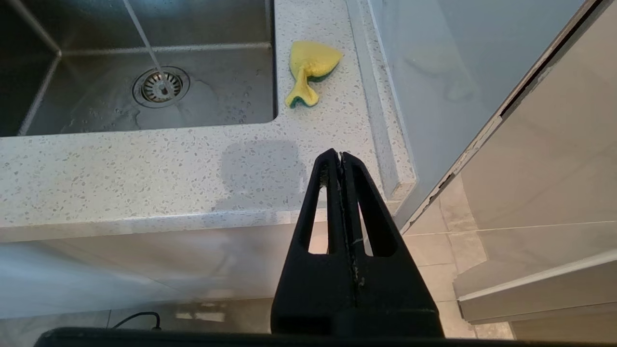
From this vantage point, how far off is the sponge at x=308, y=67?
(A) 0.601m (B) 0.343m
(B)
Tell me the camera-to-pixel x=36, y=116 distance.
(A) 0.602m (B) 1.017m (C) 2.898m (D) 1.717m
(A)
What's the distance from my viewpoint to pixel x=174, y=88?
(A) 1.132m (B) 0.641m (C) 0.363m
(B)
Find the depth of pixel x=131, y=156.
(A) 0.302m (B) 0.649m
(A)
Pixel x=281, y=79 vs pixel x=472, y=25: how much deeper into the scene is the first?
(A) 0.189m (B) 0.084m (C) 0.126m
(A)
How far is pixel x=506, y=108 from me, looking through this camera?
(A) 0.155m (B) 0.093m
(A)
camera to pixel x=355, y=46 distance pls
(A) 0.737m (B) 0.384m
(B)
